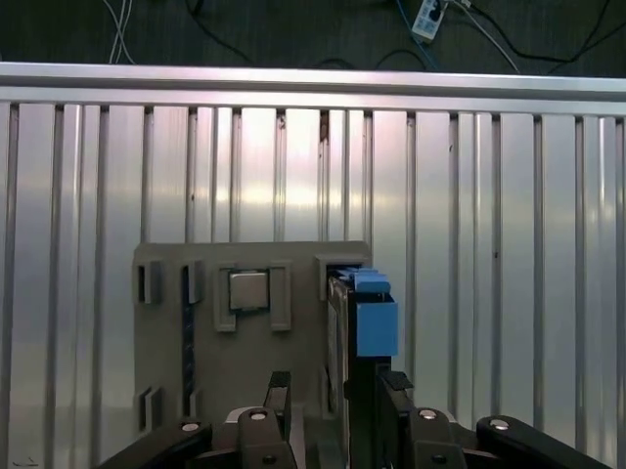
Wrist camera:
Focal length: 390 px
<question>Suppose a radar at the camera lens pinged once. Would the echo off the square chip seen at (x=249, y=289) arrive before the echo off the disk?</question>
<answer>no</answer>
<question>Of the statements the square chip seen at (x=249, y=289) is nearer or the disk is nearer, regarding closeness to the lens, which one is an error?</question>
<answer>the square chip is nearer</answer>
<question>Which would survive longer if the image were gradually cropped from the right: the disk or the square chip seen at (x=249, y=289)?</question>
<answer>the square chip</answer>
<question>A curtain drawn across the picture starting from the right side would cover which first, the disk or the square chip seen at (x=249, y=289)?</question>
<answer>the disk</answer>
